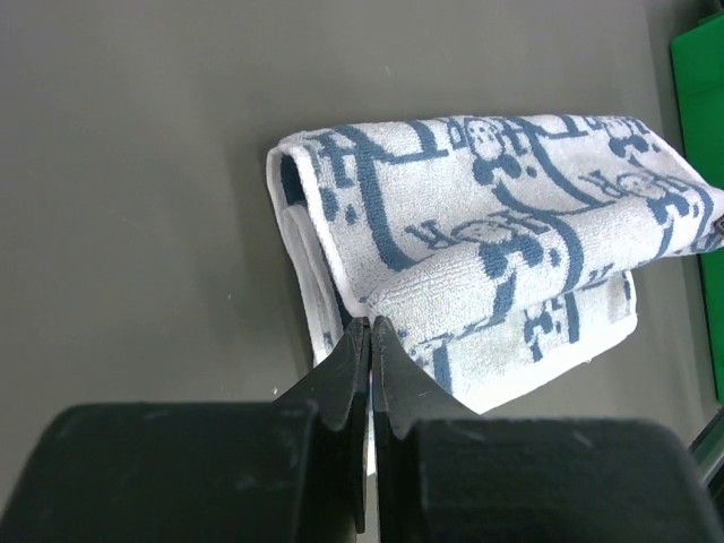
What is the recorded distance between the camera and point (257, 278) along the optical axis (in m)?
0.185

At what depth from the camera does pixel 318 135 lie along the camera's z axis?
0.560 ft

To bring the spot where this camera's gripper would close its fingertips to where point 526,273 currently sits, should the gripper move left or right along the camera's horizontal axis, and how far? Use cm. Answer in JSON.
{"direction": "right", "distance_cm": 6.4}

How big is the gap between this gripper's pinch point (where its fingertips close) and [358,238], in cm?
3.7

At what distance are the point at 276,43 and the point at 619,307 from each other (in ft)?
0.909

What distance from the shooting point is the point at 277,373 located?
19.0 cm

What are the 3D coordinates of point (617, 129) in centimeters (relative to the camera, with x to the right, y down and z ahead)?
(15.3, -8.7, 26.8)

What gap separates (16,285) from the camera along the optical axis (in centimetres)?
14.2

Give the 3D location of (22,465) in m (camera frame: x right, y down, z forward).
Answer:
(-0.113, 0.063, 0.143)

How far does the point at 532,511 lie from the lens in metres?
0.029

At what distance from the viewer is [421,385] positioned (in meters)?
0.089

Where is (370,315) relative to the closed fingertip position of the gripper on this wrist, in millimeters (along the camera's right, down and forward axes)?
(0, -5, 1)

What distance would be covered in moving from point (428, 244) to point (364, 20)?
4.72 inches

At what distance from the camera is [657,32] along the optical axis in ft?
1.215

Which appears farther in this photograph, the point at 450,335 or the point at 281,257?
the point at 281,257

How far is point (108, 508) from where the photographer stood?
0.030 metres

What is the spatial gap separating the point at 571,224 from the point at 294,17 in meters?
0.155

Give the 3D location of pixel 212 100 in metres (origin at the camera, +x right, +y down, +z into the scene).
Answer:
(-0.062, -0.069, 0.175)

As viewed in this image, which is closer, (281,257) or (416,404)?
(416,404)

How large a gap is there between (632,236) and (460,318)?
0.361ft

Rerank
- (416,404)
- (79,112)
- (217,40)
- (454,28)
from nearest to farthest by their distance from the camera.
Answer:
(416,404) < (79,112) < (217,40) < (454,28)

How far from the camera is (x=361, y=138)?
6.95 inches

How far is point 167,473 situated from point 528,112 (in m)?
0.298

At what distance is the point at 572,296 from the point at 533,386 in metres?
0.066

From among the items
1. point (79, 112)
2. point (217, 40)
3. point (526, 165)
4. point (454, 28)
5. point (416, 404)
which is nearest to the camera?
point (416, 404)

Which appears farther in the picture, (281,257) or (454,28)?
(454,28)

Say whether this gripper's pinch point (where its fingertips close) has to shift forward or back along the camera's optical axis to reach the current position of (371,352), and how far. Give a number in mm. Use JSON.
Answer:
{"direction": "back", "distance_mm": 36}
